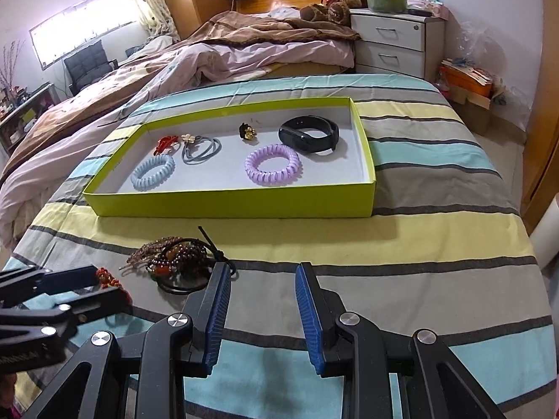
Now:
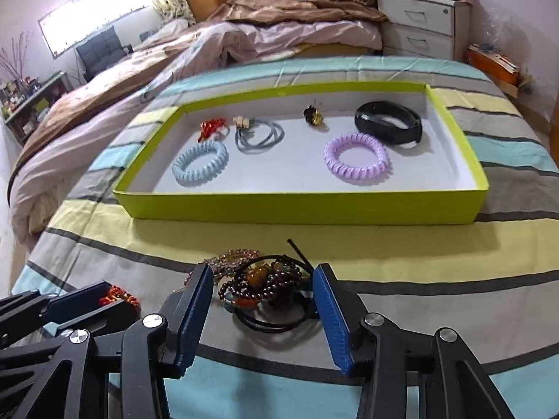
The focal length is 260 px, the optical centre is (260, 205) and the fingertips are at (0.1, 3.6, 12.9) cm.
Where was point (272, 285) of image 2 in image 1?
[178, 257]
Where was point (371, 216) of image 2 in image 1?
[269, 210]
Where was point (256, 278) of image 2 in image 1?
[172, 254]
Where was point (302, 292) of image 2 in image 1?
[208, 269]
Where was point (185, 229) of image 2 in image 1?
[135, 223]
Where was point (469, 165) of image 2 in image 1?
[368, 165]
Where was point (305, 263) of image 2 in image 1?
[210, 245]
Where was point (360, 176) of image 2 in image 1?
[270, 179]
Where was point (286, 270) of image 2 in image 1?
[190, 247]
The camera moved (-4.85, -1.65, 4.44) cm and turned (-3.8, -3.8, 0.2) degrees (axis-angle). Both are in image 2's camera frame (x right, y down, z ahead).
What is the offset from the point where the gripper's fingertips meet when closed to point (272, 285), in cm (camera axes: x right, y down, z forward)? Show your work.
In image 1: (178, 257)
Lens distortion: small
Corrected for the turn = (178, 257) rotated by (3.8, 3.8, -0.2) degrees = (198, 239)
Disparity in x = 198 - 272 = -74 px
Pixels from centre = 198 - 260 = -62 px
Depth = (focal length * move right - pixels from centre * move ahead) / disparity = (260 * (-4.85) - (-62) * 4.44) / (-74) = (-1261 - (-275.28)) / (-74) = -985.72 / (-74) = 13.3 cm
Right of the camera = (x - centre x) * depth / focal length = (272 - 260) * 13.3 / 260 = 0.6 cm
Down from the camera = (y - centre y) * depth / focal length = (285 - 205) * 13.3 / 260 = 4.1 cm
Offset = (right, down, depth) - fingertips = (0.6, 4.1, 13.3) - (0.1, 3.6, 12.9) = (0.5, 0.5, 0.4) cm
Is that point where the fingertips would close? yes
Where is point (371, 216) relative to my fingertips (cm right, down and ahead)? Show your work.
In image 1: (269, 210)
Lens distortion: too large to triangulate
Depth by eye ~ 14.9 cm
Right of the camera ~ 6.8 cm
Down from the camera ~ 0.7 cm
Offset = (right, down, depth) - fingertips = (6.8, 0.7, 14.9) - (0.1, 3.6, 12.9) = (6.7, -2.9, 2.0) cm
Is that point where the fingertips would close? no
